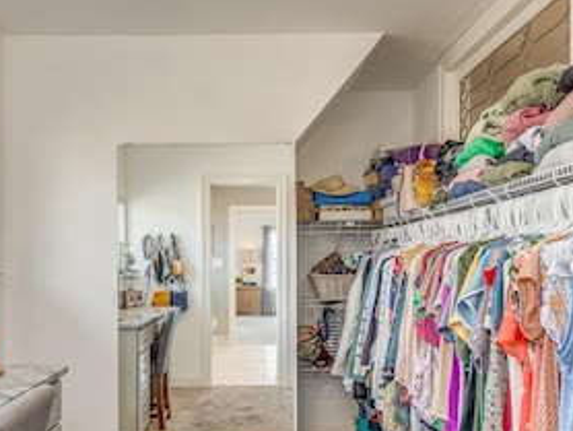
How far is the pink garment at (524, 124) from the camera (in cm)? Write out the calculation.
Edge pixels: (502, 140), (549, 111)
Physical span ≈ 19.3 cm
Span in pixels = √((549 − 502)² + (140 − 111)²) = 55 px
Focal length ≈ 570 px
Depth = focal length × physical span ÷ span in pixels = 570 × 19.3 ÷ 55 = 200.0 cm
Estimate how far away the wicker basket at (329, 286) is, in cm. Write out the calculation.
Edge pixels: (308, 277), (355, 277)
Physical span ≈ 29.9 cm
Span in pixels = 355 − 308 = 47 px
Depth = focal length × physical span ÷ span in pixels = 570 × 29.9 ÷ 47 = 362.6 cm
